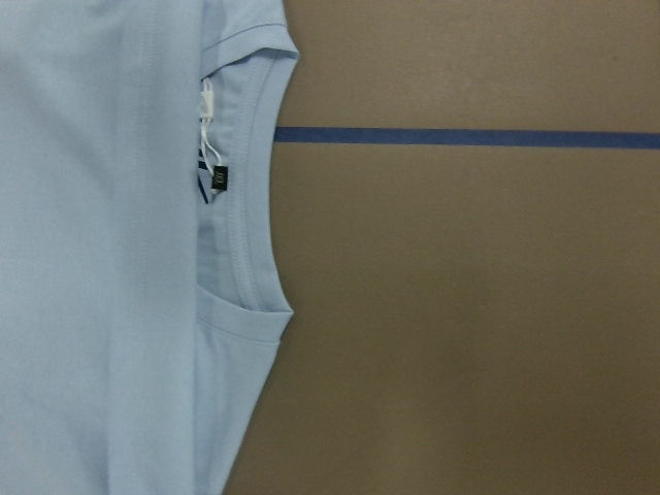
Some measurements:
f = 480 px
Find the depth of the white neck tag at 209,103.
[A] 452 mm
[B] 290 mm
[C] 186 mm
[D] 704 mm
[B]
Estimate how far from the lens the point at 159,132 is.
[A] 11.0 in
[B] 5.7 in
[A]
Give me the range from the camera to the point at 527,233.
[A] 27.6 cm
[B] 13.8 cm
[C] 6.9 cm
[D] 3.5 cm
[A]
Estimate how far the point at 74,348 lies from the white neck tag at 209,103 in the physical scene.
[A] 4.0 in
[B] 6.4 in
[B]
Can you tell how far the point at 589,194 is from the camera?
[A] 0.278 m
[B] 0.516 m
[A]
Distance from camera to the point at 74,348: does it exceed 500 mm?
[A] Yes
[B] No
[B]
